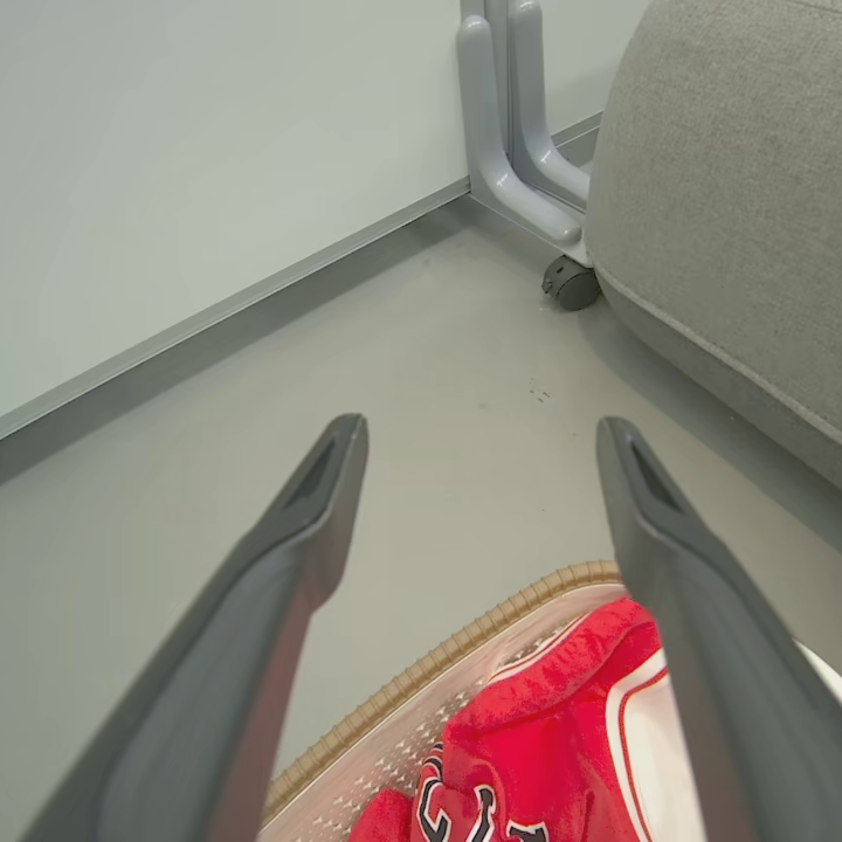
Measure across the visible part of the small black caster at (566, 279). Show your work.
Actual span ≈ 6.1 cm
Edge pixels: (551, 264), (591, 304)
Span in pixels = √((591 - 551)² + (304 - 264)²) = 57 px
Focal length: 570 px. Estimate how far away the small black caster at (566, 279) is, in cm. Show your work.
Distance from the camera = focal length × actual span / span in pixels = 570 × 6.1 / 57 = 61.0 cm
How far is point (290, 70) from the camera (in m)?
0.46
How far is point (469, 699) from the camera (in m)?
0.29
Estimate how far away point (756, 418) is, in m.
0.43
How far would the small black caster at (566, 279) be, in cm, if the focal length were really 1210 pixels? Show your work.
Distance from the camera = focal length × actual span / span in pixels = 1210 × 6.1 / 57 = 129.5 cm
